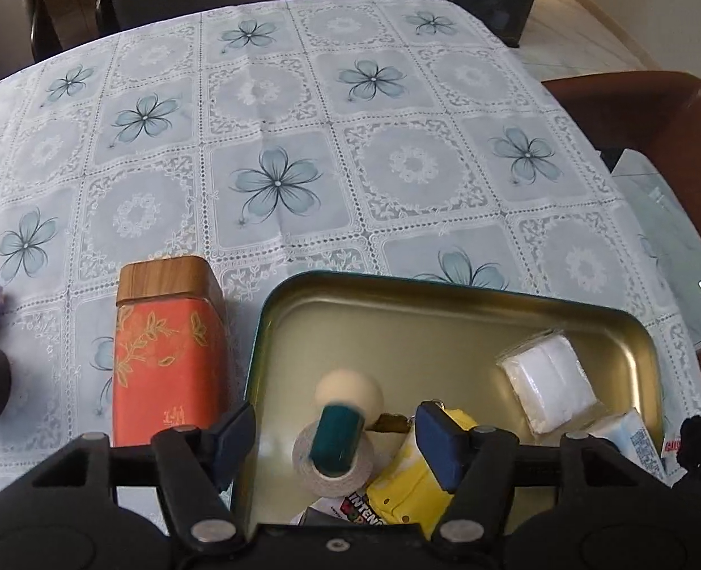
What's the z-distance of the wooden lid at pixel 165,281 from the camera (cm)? Roughly 23.4 centimeters from the viewpoint.
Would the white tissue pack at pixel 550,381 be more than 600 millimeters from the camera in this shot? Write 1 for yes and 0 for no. 0
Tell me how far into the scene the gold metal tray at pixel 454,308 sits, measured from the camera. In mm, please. 297 millimeters from the camera.
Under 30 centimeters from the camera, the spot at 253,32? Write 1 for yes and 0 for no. 0
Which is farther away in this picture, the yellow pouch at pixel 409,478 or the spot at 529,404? The spot at 529,404 is farther.
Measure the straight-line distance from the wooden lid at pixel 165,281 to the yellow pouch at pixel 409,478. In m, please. approx 0.177 meters
